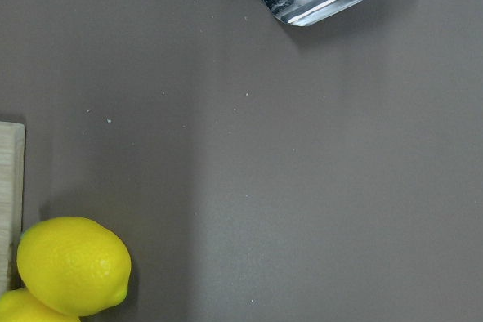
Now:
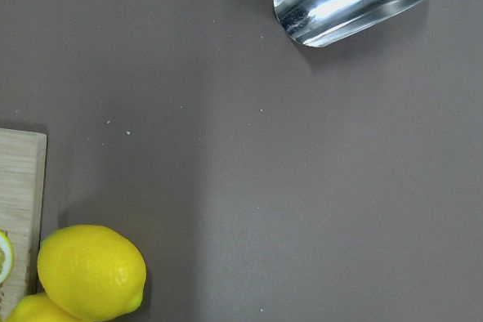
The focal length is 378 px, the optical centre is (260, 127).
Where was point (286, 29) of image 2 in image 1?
[271, 8]
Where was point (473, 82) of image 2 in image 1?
[468, 60]
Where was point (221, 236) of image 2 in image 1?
[209, 226]
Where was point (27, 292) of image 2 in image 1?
[9, 288]
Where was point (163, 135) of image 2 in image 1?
[145, 122]
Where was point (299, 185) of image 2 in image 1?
[289, 172]
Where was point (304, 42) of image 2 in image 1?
[289, 21]
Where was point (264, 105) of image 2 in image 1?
[250, 89]
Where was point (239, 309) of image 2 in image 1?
[230, 300]
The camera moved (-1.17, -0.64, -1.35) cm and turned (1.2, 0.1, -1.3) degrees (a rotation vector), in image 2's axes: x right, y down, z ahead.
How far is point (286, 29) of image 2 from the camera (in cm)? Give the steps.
Same point in image 1: (271, 8)
Lens distortion: small
Corrected for the turn = (271, 8) rotated by (-1.2, -0.1, 1.3) degrees = (273, 17)
Shift in x = 273 - 286 = -13 px
Pixels from centre = 273 - 260 = 13 px
Depth = (focal length * move right - pixels from centre * move ahead) / shift = (378 * (-1.17) - 13 * (-1.35)) / (-13) = (-442.26 - (-17.55)) / (-13) = -424.71 / (-13) = 32.7 cm
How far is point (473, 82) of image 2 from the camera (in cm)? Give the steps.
Same point in image 1: (468, 60)
Lens distortion: small
Corrected for the turn = (468, 60) rotated by (-1.2, -0.1, 1.3) degrees = (468, 73)
Shift in y = 73 - 82 = -9 px, too small to triangulate
Estimated depth: about 33.6 cm
